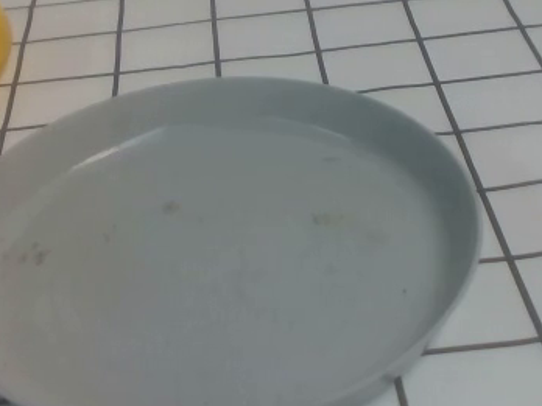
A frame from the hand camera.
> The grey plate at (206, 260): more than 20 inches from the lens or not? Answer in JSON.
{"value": false}
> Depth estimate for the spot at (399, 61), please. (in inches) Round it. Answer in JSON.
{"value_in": 17}
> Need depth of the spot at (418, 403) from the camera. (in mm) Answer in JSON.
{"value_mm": 277}
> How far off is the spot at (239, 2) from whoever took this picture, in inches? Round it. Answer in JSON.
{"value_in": 19}
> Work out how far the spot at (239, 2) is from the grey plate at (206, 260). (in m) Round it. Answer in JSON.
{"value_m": 0.20}
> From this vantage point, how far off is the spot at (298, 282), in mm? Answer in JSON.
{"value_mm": 318}
